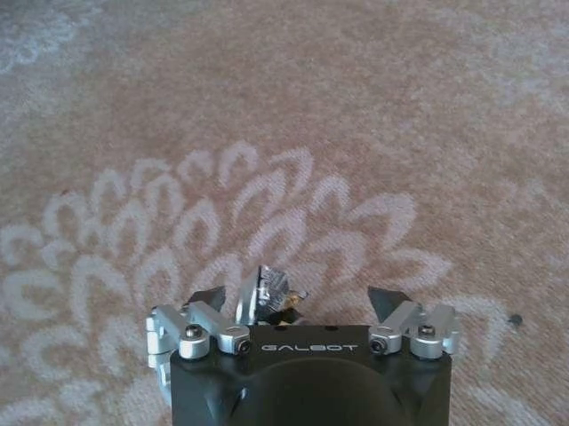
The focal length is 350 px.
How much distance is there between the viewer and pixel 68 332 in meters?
0.248

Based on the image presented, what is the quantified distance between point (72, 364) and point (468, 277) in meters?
0.272

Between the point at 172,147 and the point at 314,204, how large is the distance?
0.159m

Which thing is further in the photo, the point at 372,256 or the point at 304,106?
the point at 304,106

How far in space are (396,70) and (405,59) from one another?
2.2cm

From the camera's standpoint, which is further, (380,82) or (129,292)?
(380,82)

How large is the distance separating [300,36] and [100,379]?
0.407 meters

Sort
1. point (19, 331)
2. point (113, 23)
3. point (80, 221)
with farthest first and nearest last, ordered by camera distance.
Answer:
1. point (113, 23)
2. point (80, 221)
3. point (19, 331)

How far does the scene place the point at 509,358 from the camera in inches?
7.84

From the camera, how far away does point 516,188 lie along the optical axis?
261mm

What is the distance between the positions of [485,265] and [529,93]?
0.622 ft

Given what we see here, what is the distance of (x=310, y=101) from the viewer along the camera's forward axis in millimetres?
351

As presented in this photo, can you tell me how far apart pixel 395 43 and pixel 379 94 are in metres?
0.092

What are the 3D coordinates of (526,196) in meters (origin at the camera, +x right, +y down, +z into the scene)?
(0.183, -0.014, 0.256)

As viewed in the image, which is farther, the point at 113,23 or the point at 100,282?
the point at 113,23

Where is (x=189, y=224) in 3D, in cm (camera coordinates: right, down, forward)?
(-7.4, 0.8, 28.6)

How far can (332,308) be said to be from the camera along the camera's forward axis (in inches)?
9.08

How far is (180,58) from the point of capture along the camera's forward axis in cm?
43.4

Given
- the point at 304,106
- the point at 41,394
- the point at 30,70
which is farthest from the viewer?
the point at 30,70

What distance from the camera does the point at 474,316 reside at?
0.704 ft

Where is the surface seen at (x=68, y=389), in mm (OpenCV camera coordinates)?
(-139, 114, 225)

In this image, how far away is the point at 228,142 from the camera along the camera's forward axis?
33.5 centimetres

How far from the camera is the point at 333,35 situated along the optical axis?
1.355 ft
